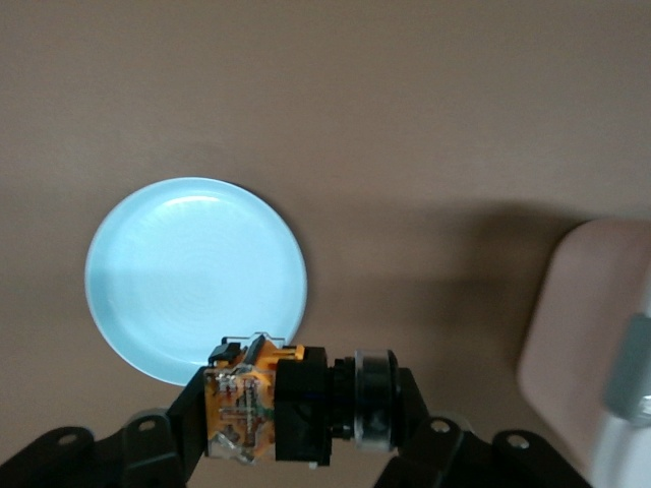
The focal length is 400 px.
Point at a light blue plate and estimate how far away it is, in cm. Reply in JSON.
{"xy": [195, 263], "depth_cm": 34.7}
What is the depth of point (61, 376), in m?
0.360
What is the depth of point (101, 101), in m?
0.327
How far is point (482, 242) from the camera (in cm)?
37.4
